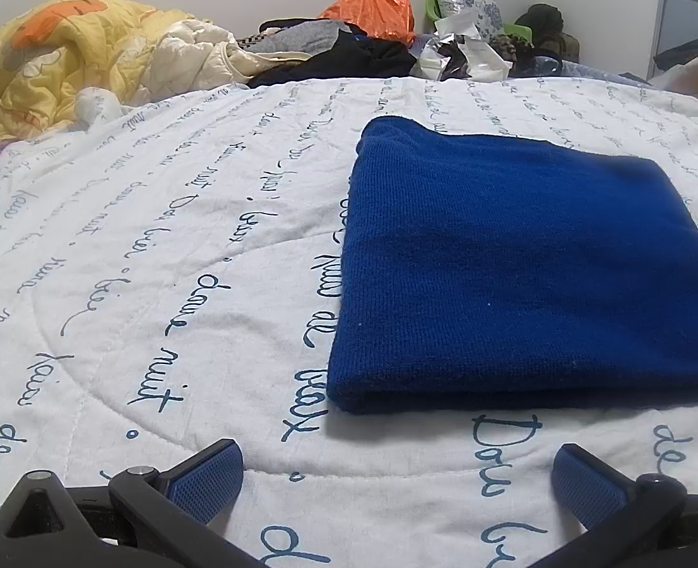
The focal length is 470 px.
Which one is deeper in the image, the surface at x=461, y=347 or the surface at x=171, y=259?
surface at x=171, y=259
How far off is the surface at x=227, y=259 from whoever took this picture, in m? Round it. Digits only.
0.26
Under 0.5 m from the camera, the surface at x=272, y=217?
Yes
Order the surface at x=69, y=383 and the surface at x=522, y=429 by distance to the camera: which is closest?
surface at x=522, y=429
camera to the surface at x=638, y=196 distance pls
Give it in m. Round it. Digits only.
0.25
